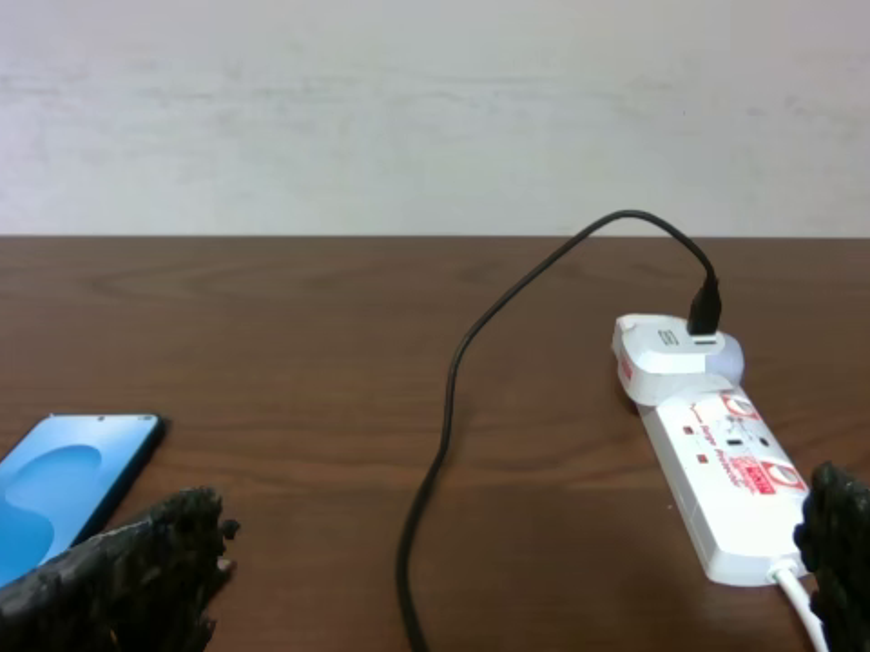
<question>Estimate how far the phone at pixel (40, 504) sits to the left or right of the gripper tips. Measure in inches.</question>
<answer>left by 9.1</answer>
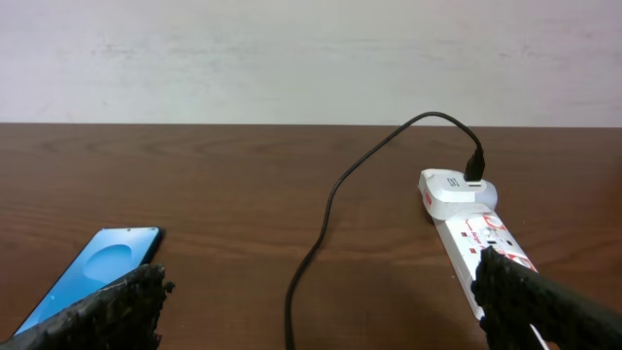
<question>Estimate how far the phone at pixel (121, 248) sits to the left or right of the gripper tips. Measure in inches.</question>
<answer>left by 7.8</answer>
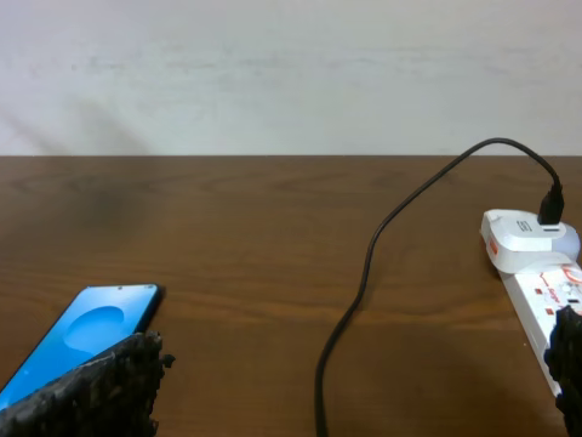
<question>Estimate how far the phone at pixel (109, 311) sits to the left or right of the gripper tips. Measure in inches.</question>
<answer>left by 7.7</answer>
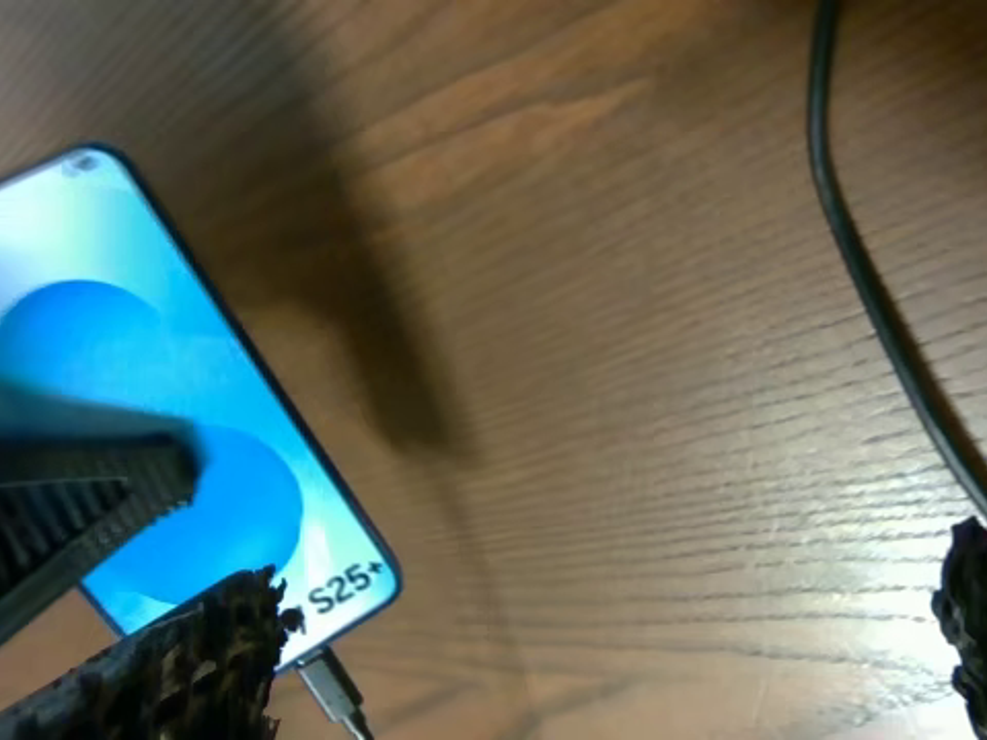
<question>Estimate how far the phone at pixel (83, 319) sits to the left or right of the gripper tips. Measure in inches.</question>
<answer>left by 5.0</answer>
